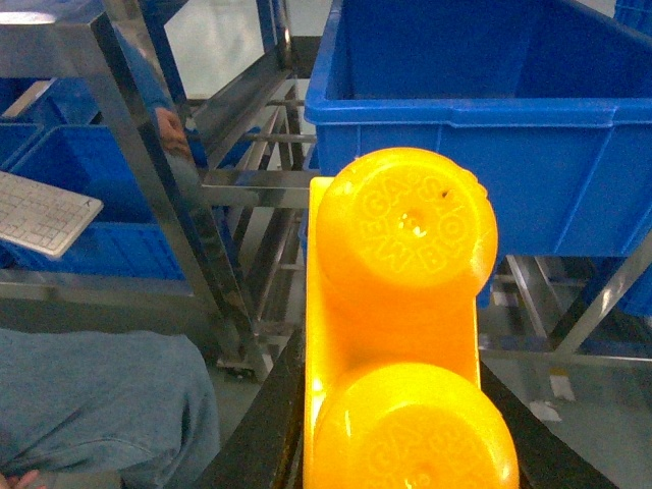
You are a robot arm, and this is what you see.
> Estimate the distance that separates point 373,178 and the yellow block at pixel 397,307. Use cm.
2.0 centimetres.
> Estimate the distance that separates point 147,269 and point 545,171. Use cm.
75.5 centimetres.
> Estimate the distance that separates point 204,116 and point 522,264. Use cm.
82.9 centimetres.
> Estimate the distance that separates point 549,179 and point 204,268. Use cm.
58.3 centimetres.
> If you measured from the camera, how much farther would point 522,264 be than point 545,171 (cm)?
70.3 centimetres.
